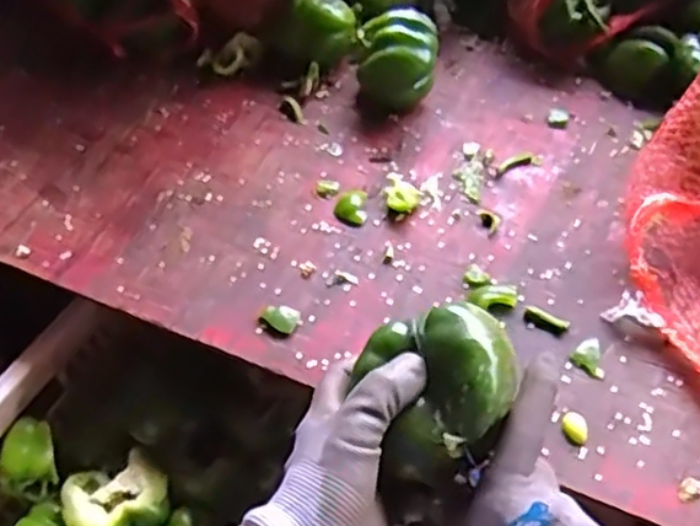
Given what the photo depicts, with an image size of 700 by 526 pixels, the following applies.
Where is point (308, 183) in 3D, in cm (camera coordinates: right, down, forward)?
(-3.7, -7.2, 72.8)

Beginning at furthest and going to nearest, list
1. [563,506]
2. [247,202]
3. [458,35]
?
1. [458,35]
2. [247,202]
3. [563,506]

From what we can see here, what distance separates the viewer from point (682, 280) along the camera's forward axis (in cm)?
64.5

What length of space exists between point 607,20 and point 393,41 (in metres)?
0.233

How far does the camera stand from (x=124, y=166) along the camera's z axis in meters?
0.749

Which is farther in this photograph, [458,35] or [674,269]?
[458,35]

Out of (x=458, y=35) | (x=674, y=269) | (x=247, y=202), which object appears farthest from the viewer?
(x=458, y=35)

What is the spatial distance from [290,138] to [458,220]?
0.185 metres

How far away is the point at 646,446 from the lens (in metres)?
0.557

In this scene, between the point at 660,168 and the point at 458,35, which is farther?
the point at 458,35

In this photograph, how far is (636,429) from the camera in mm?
566

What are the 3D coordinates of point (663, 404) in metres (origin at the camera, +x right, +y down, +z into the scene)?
(0.237, 0.107, 0.580)

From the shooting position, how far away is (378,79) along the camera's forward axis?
0.764 meters

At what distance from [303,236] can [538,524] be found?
37.5cm

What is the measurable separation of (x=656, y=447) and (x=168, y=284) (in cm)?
40.2

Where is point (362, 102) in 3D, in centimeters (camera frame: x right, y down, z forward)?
(1.3, -15.9, 79.6)

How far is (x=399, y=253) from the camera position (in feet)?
2.208

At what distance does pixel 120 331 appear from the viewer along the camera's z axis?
73.0 centimetres

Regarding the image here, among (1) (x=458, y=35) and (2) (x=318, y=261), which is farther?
(1) (x=458, y=35)

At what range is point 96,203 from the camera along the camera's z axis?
2.351ft

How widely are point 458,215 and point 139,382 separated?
0.316 metres

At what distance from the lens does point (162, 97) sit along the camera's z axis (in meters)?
0.807

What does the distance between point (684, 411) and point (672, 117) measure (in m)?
0.256
